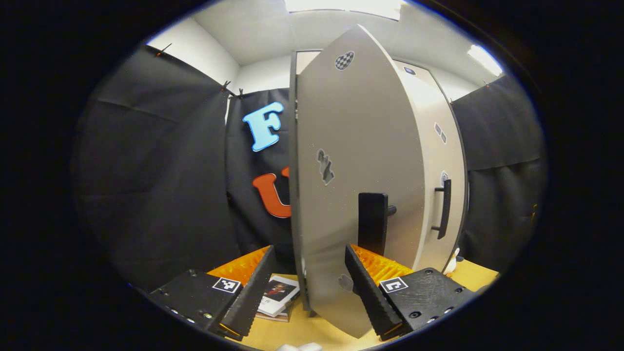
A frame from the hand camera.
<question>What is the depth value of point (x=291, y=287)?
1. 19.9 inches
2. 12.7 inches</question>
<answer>1. 19.9 inches</answer>
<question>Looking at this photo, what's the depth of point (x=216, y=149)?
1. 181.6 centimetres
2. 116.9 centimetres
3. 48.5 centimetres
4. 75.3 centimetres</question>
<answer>4. 75.3 centimetres</answer>
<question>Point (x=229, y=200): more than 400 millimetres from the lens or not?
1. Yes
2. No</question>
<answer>1. Yes</answer>
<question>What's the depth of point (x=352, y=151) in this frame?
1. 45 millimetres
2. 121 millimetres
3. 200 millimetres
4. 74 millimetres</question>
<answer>3. 200 millimetres</answer>
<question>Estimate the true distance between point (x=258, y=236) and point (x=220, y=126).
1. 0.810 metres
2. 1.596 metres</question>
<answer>1. 0.810 metres</answer>
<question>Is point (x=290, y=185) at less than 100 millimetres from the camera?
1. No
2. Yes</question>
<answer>1. No</answer>
